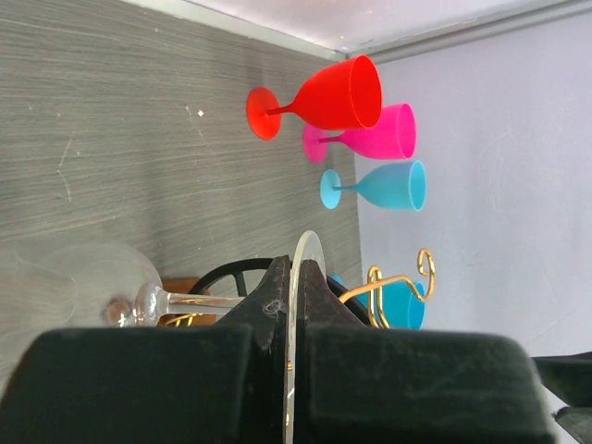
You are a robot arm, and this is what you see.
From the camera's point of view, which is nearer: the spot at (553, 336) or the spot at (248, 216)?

The spot at (248, 216).

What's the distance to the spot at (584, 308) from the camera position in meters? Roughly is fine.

0.63m.

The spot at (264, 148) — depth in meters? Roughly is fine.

0.53m.

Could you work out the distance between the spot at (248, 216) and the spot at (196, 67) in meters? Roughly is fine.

0.20m.

